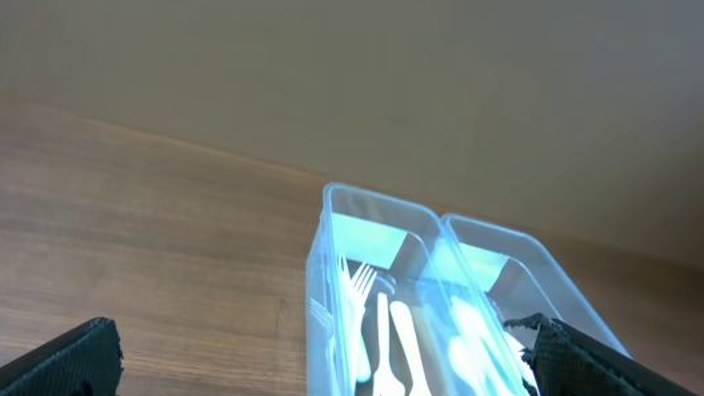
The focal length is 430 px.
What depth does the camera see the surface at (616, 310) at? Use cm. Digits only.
64.7

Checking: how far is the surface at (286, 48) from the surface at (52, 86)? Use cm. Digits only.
31.8

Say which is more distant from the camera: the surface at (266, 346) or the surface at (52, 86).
surface at (52, 86)

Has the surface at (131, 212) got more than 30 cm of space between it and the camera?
Yes

